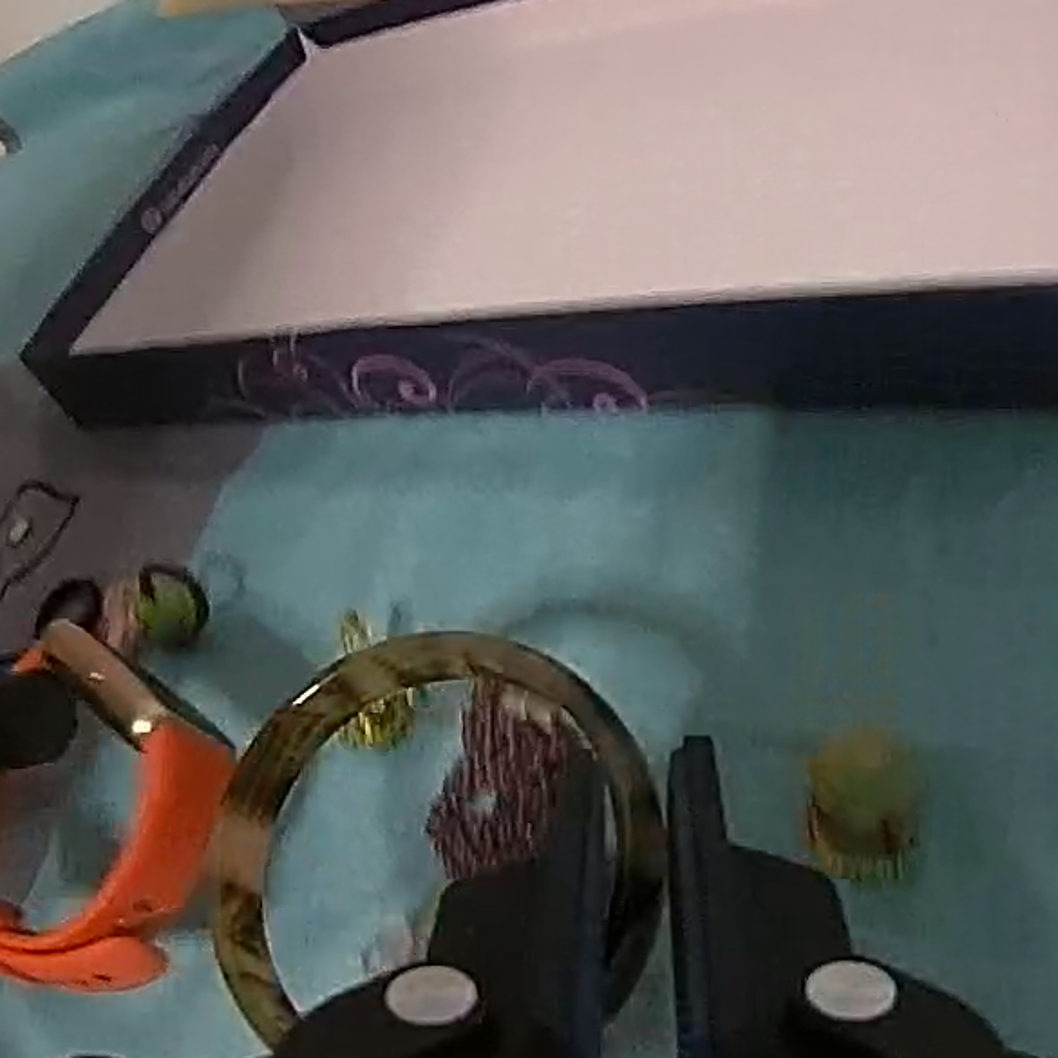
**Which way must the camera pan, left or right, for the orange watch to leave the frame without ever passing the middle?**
right

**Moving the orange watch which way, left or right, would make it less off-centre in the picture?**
right

